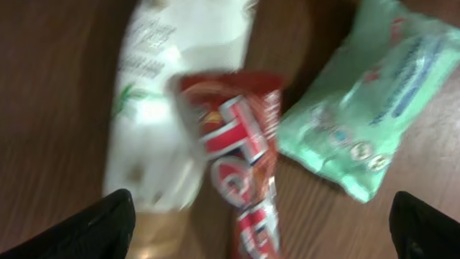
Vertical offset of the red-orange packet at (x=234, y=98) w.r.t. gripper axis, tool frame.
0.4 inches up

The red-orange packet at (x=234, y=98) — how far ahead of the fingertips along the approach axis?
~2.5 inches

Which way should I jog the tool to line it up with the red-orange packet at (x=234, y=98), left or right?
Left

